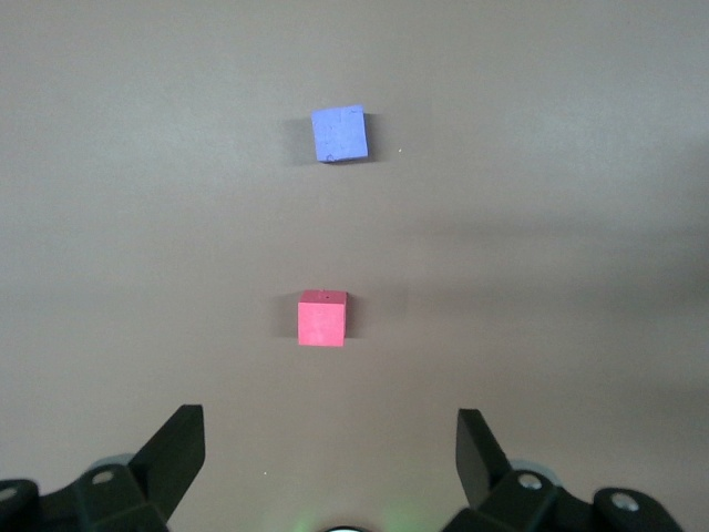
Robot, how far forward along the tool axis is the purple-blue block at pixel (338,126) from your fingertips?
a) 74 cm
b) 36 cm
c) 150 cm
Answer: b
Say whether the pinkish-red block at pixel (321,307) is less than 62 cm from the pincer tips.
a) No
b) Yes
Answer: b
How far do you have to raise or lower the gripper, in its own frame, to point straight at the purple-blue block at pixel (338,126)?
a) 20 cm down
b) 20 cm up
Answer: b
